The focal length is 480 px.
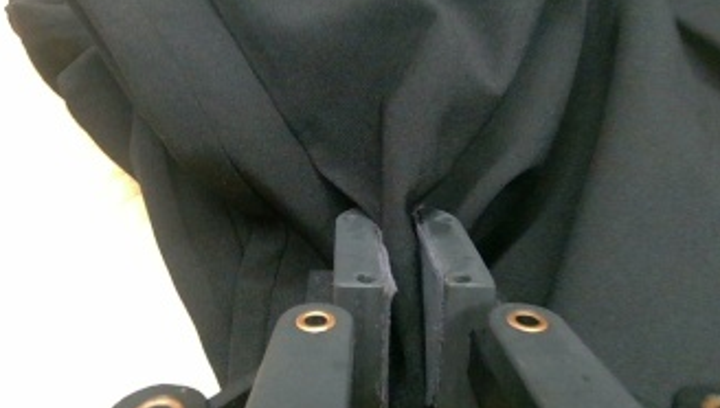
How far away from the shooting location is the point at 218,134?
0.11m

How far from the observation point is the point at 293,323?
70mm

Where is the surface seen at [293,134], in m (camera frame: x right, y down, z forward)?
(-0.016, -0.016, 0.113)

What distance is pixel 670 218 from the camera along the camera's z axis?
138 millimetres

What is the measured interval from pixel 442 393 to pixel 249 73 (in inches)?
3.15

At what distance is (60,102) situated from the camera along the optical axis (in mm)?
179

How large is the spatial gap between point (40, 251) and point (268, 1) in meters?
0.11

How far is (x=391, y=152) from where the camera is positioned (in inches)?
4.00

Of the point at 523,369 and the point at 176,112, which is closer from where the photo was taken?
the point at 523,369

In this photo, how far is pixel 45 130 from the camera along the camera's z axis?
6.74 inches

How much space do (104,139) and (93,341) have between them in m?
0.07

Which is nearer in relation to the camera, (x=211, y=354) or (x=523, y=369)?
(x=523, y=369)

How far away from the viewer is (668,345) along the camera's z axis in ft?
0.38

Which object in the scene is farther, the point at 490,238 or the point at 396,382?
the point at 490,238

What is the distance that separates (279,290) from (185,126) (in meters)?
0.05

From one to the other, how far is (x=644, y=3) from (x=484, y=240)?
111 millimetres

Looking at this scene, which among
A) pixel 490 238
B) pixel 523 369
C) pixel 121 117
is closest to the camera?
pixel 523 369

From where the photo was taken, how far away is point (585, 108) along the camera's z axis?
157mm

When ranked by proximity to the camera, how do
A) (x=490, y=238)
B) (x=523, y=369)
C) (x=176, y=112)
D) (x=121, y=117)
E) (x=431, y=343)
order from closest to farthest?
(x=523, y=369) < (x=431, y=343) < (x=176, y=112) < (x=490, y=238) < (x=121, y=117)

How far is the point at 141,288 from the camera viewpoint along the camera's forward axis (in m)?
0.14

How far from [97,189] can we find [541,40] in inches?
5.76

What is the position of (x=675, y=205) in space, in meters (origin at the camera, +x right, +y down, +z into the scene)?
(0.092, 0.000, 0.141)

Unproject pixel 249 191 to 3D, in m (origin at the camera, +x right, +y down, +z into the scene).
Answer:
(-0.028, -0.003, 0.119)
